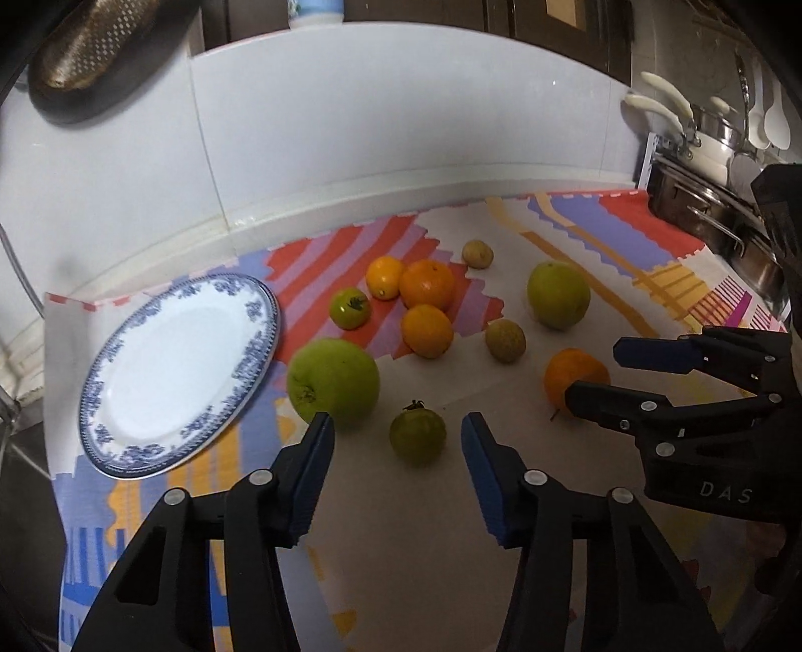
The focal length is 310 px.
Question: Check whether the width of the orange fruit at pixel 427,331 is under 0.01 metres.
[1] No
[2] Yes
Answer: 1

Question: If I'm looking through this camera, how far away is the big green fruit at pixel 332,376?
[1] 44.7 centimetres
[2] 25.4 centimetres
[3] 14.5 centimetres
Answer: 3

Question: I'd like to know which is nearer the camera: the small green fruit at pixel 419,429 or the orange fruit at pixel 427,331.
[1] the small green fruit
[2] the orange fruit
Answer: 1

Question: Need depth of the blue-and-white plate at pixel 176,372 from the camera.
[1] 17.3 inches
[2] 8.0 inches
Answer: 2

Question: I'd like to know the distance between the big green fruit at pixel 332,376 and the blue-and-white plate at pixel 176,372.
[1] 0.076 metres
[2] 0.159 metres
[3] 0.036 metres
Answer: 2

